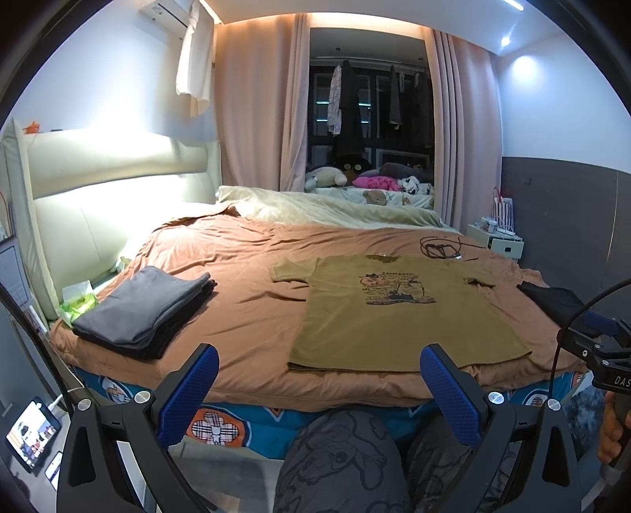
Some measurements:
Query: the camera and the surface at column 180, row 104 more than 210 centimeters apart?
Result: no
